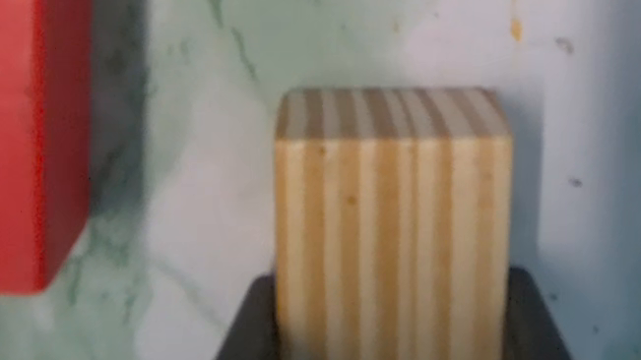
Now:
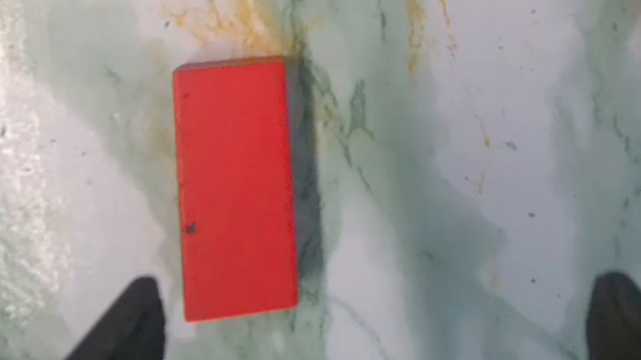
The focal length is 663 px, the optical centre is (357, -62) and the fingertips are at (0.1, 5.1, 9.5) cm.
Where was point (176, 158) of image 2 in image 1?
out of view
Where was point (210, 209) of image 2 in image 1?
out of view
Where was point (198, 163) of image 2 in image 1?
out of view
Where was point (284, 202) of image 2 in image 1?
[37, 85]
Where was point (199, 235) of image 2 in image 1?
out of view
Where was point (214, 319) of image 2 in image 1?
out of view
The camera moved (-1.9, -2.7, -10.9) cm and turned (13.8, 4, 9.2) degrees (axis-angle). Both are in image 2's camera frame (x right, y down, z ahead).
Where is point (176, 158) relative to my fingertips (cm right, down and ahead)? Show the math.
Same point in image 1: out of view, so can't triangulate
Depth by eye ≈ 17.3 cm
Right of the camera ≈ -4.8 cm
Down from the camera ≈ 5.4 cm
From the fingertips = (right, down, depth) - fingertips = (-4.8, 5.4, 17.3) - (0.1, 5.1, 9.5) = (-4.9, 0.3, 7.8) cm
Between the fingers? no
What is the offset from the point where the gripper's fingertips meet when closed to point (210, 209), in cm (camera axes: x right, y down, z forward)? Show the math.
Same point in image 1: out of view, so can't triangulate
Depth by eye ≈ 17.2 cm
Right of the camera ≈ -3.9 cm
Down from the camera ≈ 6.6 cm
From the fingertips = (right, down, depth) - fingertips = (-3.9, 6.6, 17.2) - (0.1, 5.1, 9.5) = (-4.0, 1.5, 7.7) cm
Between the fingers? no
